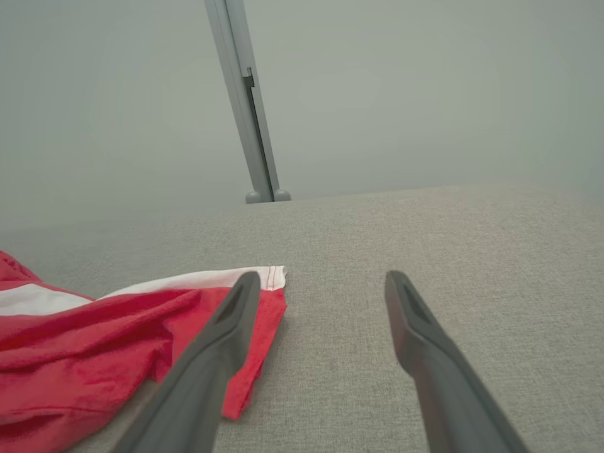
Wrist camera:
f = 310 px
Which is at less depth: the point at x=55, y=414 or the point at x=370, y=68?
That's the point at x=55, y=414.
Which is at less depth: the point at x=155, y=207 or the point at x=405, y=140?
That's the point at x=405, y=140.
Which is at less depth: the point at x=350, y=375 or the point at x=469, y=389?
That's the point at x=469, y=389.
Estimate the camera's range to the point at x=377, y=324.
It's roughly 22.9 centimeters from the lens.
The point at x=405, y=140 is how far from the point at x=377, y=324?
They're about 57.0 centimeters apart.
